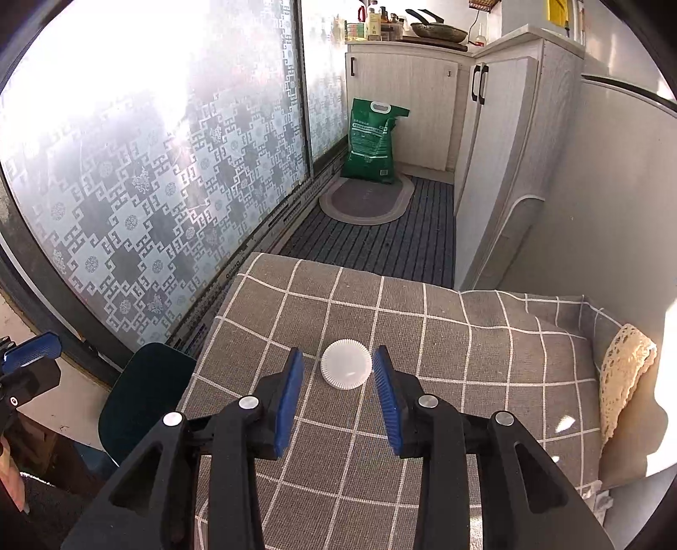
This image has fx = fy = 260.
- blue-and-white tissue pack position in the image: Not in frame
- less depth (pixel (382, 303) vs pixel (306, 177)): Pixel (382, 303)
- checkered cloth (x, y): (465, 360)
